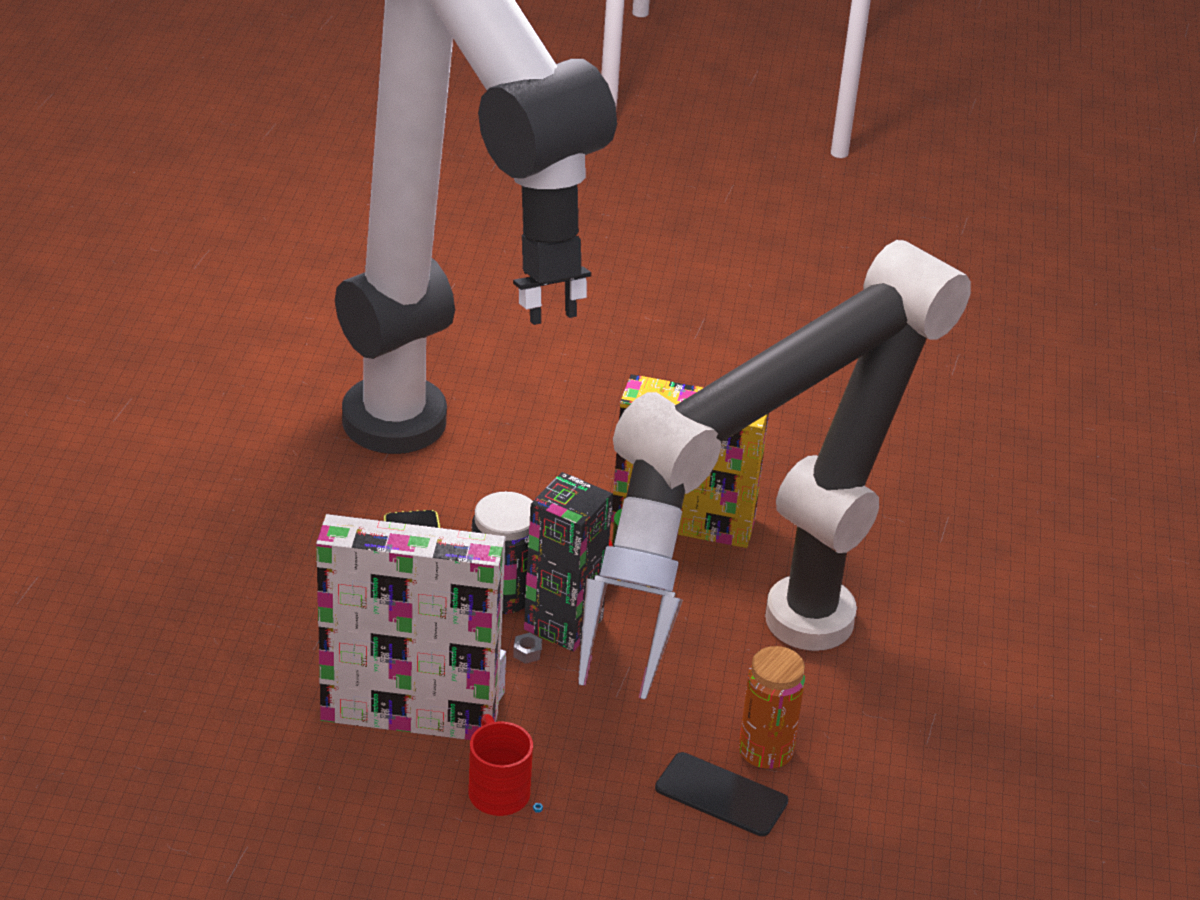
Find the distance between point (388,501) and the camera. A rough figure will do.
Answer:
approx. 3.0 metres
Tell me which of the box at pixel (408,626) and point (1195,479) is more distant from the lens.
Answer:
point (1195,479)
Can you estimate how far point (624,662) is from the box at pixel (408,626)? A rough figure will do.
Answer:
approx. 0.3 metres
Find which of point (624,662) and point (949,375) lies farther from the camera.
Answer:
point (949,375)
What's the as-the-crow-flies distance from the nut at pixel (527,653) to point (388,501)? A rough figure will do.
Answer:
approx. 0.3 metres
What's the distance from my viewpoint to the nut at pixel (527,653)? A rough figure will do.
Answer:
approx. 2.8 metres
